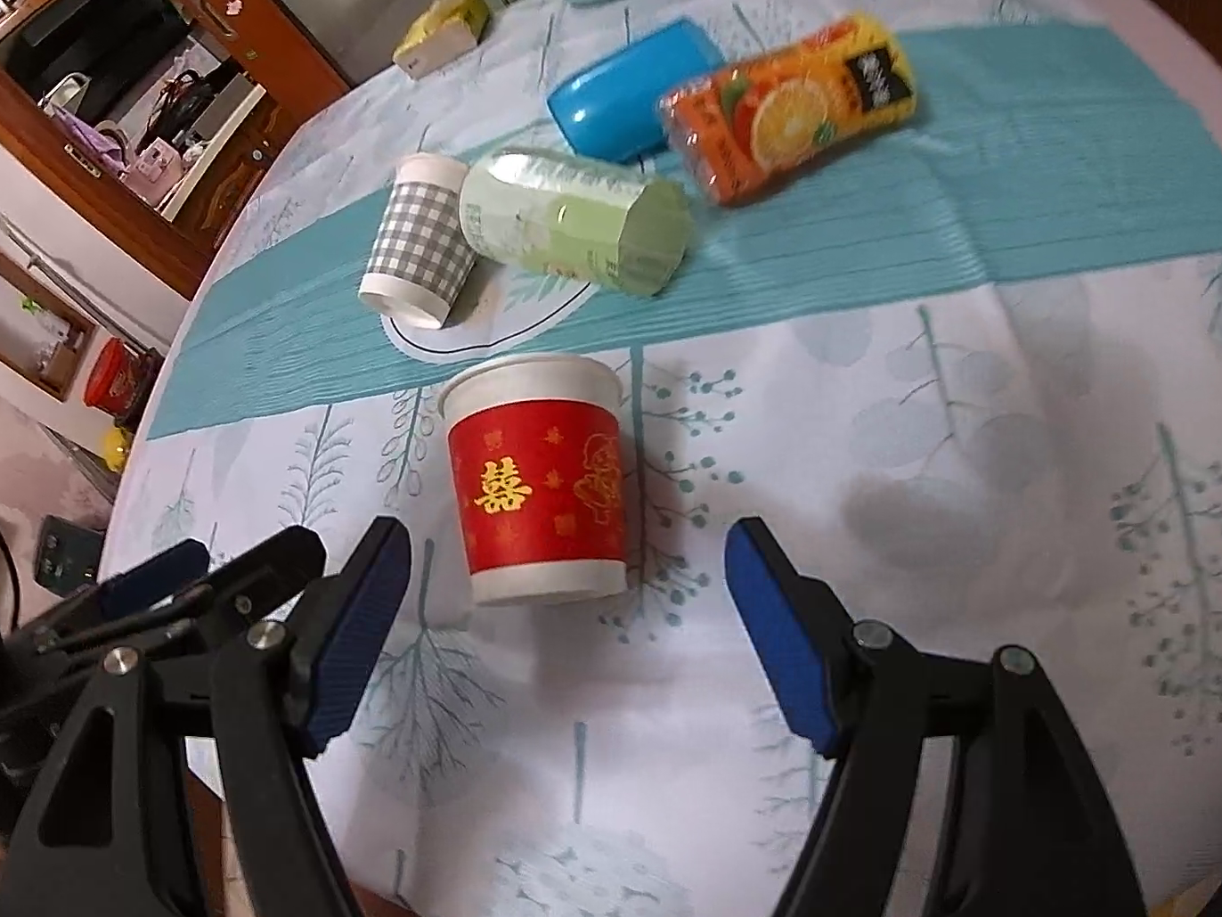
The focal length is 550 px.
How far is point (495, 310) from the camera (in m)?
0.301
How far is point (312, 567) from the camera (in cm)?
14.7
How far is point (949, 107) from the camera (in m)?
0.223
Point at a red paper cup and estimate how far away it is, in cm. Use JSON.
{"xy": [533, 428], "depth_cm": 17.1}
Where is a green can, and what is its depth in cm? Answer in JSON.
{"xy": [543, 210], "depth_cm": 23.6}
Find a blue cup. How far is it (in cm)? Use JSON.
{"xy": [607, 106], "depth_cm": 27.4}
